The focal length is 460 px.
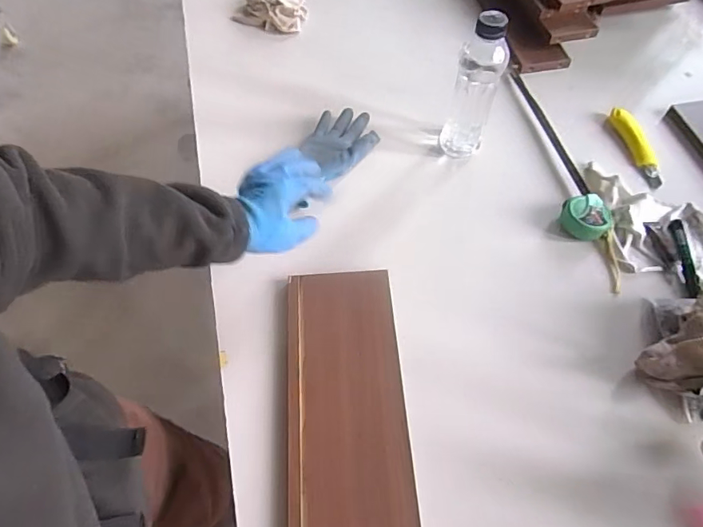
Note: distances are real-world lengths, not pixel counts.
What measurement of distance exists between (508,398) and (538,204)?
32.3 cm

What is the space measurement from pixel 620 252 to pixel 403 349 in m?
0.358

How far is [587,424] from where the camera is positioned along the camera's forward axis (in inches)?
21.56

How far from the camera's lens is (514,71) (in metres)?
0.885

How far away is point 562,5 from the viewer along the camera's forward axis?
0.882 metres

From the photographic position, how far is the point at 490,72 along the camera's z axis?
2.146 feet

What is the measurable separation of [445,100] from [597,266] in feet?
1.287

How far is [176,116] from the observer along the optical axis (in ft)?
6.736

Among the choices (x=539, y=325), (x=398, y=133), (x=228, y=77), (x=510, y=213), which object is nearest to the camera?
(x=539, y=325)

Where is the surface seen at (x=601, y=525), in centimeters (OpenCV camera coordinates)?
(27.3, 28.7, 49.9)

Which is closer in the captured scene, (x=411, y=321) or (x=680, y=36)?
(x=411, y=321)

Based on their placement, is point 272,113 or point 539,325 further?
point 272,113

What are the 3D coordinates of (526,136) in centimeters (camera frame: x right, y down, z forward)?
(30.9, -22.6, 80.7)

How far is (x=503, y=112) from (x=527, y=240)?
11.01 inches

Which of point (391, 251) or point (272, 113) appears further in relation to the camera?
point (272, 113)

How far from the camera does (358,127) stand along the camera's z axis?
79.6 centimetres

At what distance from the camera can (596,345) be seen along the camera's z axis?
1.964 feet

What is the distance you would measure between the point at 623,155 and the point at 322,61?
0.590 meters

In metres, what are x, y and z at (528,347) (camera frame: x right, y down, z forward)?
(0.232, 0.111, 0.597)

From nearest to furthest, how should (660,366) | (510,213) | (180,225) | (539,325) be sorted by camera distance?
(180,225) → (660,366) → (539,325) → (510,213)

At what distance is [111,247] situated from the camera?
0.387 m

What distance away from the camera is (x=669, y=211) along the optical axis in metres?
0.707

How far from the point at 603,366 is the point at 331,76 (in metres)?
0.698
